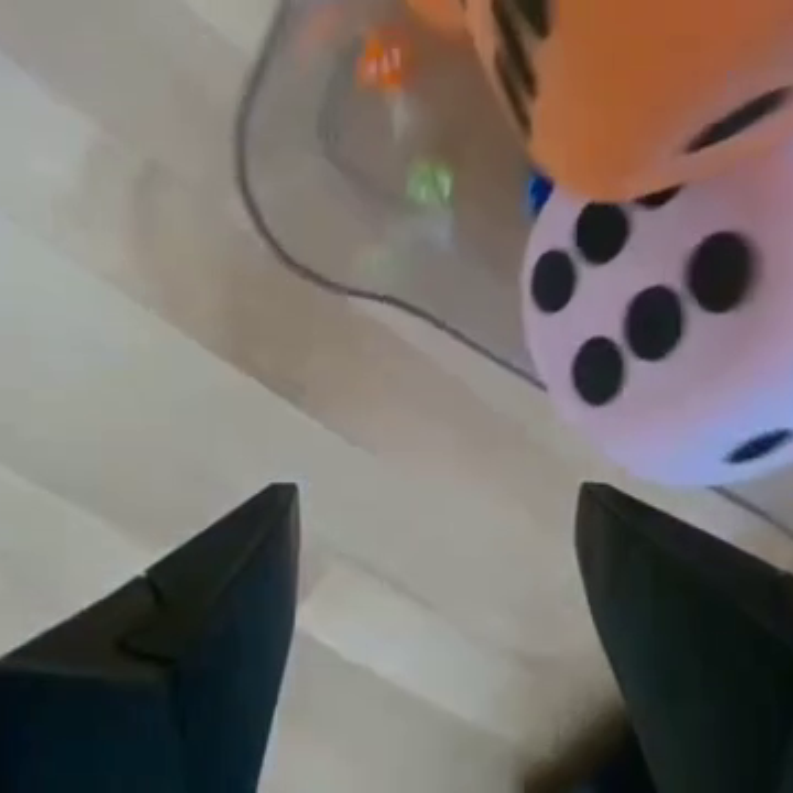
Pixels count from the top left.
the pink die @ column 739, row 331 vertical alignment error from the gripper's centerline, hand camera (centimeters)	2 up
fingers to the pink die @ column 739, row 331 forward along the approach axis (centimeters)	4
